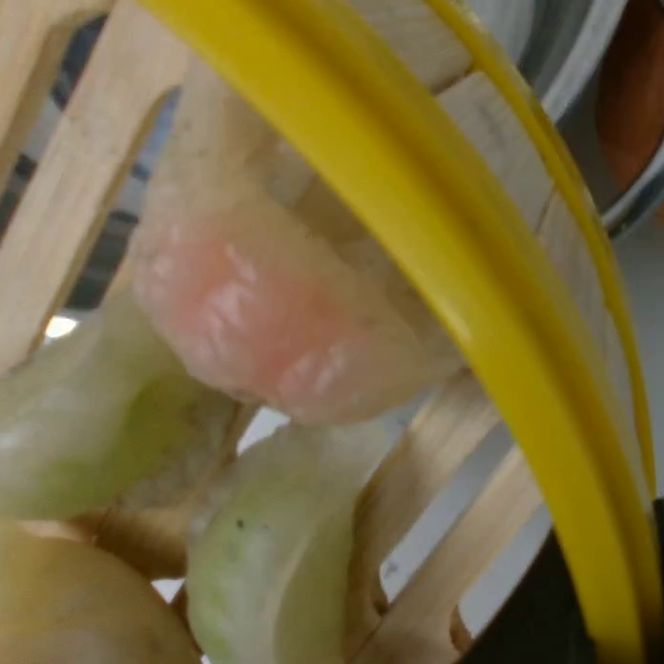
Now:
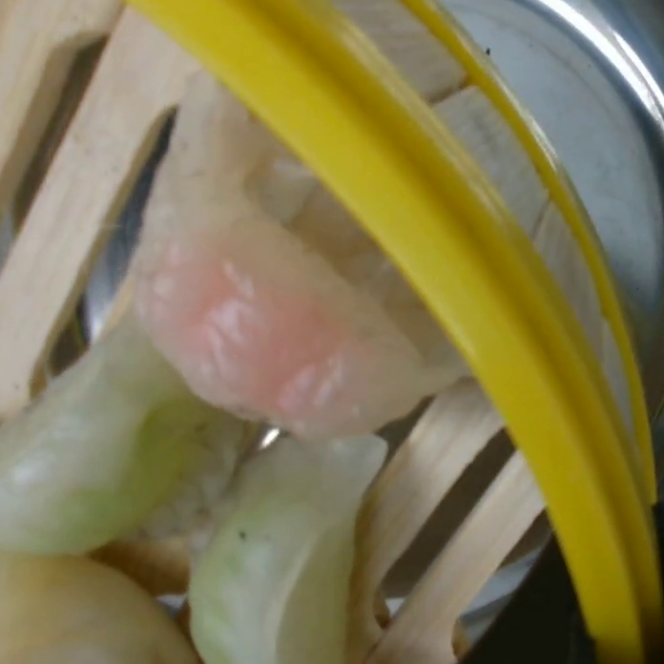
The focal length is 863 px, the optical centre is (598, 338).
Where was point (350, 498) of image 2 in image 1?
moved
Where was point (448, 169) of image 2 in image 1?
moved
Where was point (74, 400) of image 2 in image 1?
moved
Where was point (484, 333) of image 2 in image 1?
moved
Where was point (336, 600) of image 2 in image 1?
moved
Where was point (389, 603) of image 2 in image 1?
moved
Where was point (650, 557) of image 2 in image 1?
on the gripper
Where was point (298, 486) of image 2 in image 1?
moved
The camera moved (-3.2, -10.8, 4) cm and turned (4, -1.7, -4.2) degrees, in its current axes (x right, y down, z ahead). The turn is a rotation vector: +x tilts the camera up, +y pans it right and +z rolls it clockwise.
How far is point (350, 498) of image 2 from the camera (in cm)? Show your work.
Match in image 1: it moved, so can't triangulate
Estimated depth ~ 11.9 cm
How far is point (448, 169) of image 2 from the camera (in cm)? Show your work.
Match in image 1: it moved, so can't triangulate
Estimated depth ~ 6.5 cm
